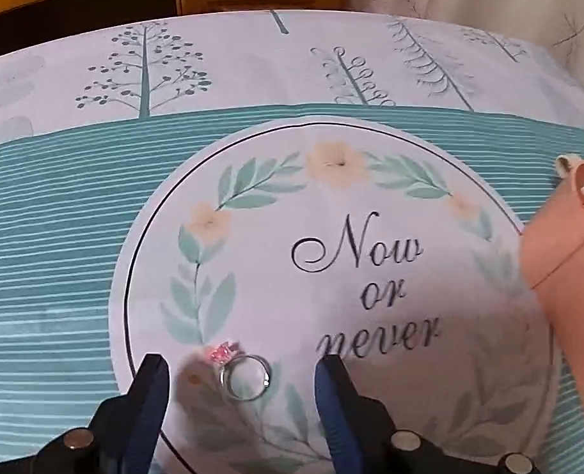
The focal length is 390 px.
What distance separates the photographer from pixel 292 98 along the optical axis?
21.9 cm

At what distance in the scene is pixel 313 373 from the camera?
0.134 meters

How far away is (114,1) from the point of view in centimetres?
60.2

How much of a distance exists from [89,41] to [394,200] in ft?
0.820

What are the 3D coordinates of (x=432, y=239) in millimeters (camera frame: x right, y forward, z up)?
(65, 173, 0)

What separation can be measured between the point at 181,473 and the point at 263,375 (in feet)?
0.147

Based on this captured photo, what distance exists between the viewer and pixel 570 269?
5.55 inches

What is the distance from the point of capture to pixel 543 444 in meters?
0.125

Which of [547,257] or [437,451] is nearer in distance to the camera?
[437,451]

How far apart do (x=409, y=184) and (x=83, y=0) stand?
72.9 cm

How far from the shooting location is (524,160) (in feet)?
0.718

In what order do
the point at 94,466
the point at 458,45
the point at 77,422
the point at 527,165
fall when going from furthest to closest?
1. the point at 458,45
2. the point at 527,165
3. the point at 77,422
4. the point at 94,466

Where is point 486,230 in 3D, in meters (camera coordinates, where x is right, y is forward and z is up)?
(0.098, 0.181, 0.005)

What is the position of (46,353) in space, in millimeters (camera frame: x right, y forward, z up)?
(-93, 124, -44)

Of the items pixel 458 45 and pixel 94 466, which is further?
pixel 458 45

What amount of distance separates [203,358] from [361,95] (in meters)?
0.177

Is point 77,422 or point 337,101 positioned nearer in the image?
point 77,422

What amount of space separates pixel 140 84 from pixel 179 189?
93mm

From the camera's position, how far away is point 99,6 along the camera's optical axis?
23.54 inches

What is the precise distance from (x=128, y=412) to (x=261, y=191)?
117mm

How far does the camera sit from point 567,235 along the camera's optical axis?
0.139 metres

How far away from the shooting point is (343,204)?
0.584 ft

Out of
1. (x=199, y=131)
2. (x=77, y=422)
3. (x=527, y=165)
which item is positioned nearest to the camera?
(x=77, y=422)
